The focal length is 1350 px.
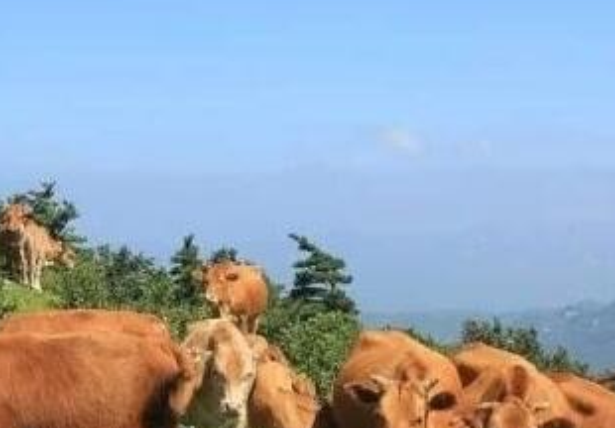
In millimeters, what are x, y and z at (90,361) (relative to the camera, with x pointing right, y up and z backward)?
(-1870, -1273, -11551)

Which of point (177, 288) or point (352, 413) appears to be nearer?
point (352, 413)

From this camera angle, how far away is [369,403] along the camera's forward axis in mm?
16184

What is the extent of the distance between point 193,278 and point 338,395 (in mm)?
17541

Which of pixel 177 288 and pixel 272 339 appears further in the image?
pixel 177 288

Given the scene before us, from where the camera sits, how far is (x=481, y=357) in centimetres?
2030

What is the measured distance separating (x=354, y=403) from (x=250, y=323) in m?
13.3

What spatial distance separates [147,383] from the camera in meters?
11.7

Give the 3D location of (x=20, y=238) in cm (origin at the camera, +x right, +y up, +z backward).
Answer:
(-699, -61, -3282)

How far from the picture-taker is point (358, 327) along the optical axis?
3401 centimetres

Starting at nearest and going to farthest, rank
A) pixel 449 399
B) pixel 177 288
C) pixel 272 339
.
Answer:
1. pixel 449 399
2. pixel 272 339
3. pixel 177 288

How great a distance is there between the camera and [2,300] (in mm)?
22838

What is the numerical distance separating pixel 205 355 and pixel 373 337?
348 centimetres

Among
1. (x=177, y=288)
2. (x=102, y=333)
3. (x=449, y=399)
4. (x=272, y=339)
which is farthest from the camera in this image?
(x=177, y=288)

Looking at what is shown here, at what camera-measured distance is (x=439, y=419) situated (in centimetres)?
1670

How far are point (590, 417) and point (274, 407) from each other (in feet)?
14.3

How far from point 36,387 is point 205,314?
756 inches

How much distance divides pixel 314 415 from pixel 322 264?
20.6m

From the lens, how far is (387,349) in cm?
1907

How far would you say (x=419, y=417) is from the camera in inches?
629

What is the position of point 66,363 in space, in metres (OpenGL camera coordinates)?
(-2.05, -1.28, -11.43)

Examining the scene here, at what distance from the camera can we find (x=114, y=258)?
39003mm

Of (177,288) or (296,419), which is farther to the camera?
(177,288)
